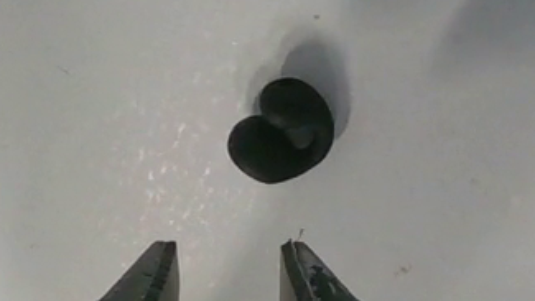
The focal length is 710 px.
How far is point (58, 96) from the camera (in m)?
0.200
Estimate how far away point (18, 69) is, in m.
0.199
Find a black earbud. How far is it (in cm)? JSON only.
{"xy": [280, 137], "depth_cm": 17.0}
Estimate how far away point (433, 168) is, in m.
0.169
